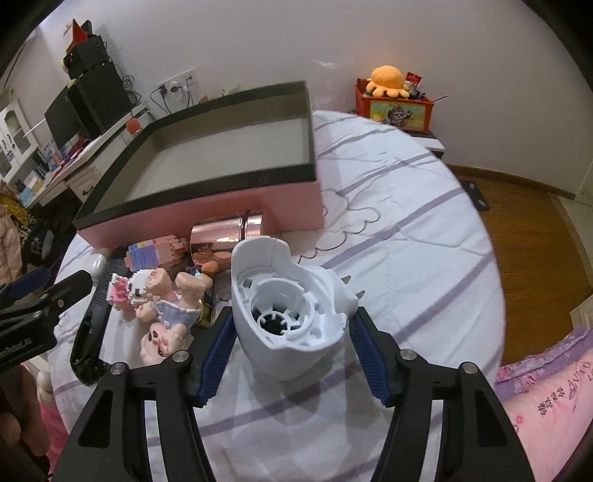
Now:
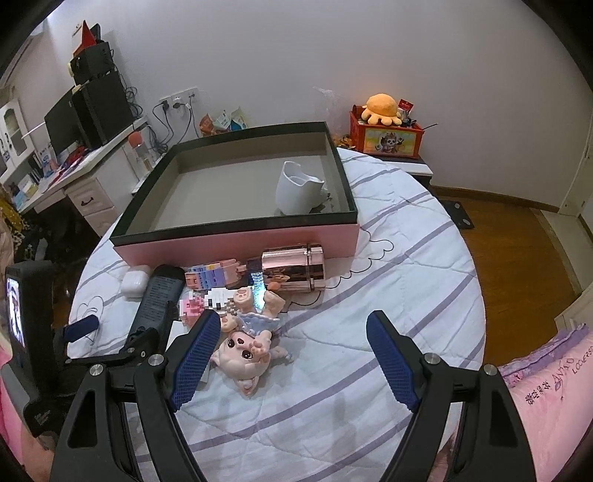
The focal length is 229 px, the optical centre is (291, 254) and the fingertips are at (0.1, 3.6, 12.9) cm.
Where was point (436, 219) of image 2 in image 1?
[441, 184]
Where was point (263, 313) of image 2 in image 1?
[177, 302]
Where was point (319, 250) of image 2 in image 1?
[258, 220]
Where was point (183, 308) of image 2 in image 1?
[111, 292]
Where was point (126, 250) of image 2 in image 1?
[87, 233]
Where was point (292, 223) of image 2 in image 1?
[229, 185]
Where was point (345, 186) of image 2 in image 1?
[309, 139]
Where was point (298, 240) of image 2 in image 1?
[239, 208]
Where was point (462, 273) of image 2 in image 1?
[475, 255]
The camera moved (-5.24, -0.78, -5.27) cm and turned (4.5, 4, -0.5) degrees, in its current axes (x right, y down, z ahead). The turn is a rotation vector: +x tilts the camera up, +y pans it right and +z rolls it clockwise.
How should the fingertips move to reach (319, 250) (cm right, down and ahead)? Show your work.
Match in image 1: (258, 220)
Lens distortion: small
Without the rotation = (258, 220) rotated by (-4.5, -4, 0.5) degrees = (242, 238)
Disparity in x = 242 - 319 = -77 px
Pixels from centre = 242 - 291 = -49 px
Depth = (focal length * move right - pixels from centre * move ahead) / disparity = (229 * (-5.24) - (-49) * (-5.27)) / (-77) = (-1199.96 - 258.23) / (-77) = -1458.19 / (-77) = 18.9 cm
Right of the camera = (x - centre x) * depth / focal length = (319 - 291) * 18.9 / 229 = 2.3 cm
Down from the camera = (y - centre y) * depth / focal length = (250 - 254) * 18.9 / 229 = -0.3 cm
Offset = (right, down, depth) - fingertips = (2.3, -0.3, 18.9) - (0.1, 3.6, 12.9) = (2.2, -3.9, 6.0) cm
If I closed now, would that point be between the fingertips? no
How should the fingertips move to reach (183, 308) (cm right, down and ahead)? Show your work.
Match in image 1: (111, 292)
Lens distortion: too large to triangulate
Depth ≈ 16.8 cm
Right of the camera ≈ -8.9 cm
Down from the camera ≈ 4.4 cm
Offset = (right, down, depth) - fingertips = (-8.9, 4.4, 16.8) - (0.1, 3.6, 12.9) = (-9.0, 0.8, 3.9) cm
If I closed now, would that point be between the fingertips? no
